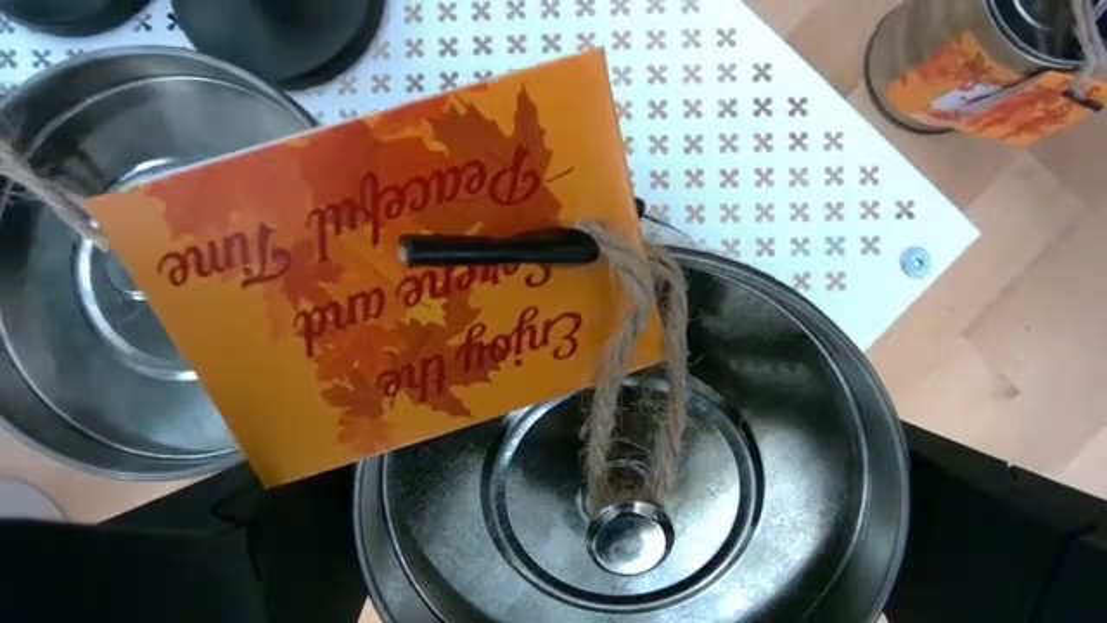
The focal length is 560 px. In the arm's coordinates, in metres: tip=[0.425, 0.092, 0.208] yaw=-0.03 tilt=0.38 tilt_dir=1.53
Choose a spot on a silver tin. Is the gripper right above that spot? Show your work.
Silver tin: at (632, 452)
Going straight down, the gripper lands at: (610, 414)
Gap right in the picture ≈ 0.000 m
Gap up in the picture ≈ -0.001 m
Picture right, in the arm's axes = (cos(yaw), sin(yaw)) = (cos(-0.03), sin(-0.03)) = (1.000, -0.030)
Picture up, in the arm's axes = (-sin(yaw), cos(yaw)) = (0.030, 1.000)
Move = gap right × picture right + gap up × picture up = 0.000 × (1.000, -0.030) + (-0.001) × (0.030, 1.000) = (0.000, -0.001) m
New position = tip + move = (0.425, 0.092) + (0.000, -0.001) = (0.425, 0.091) m
Distance to move = √(0.000² + (-0.001)²) = 0.001 m
Lined up (within 0.02 m)? 0.001 < 0.02, so yes
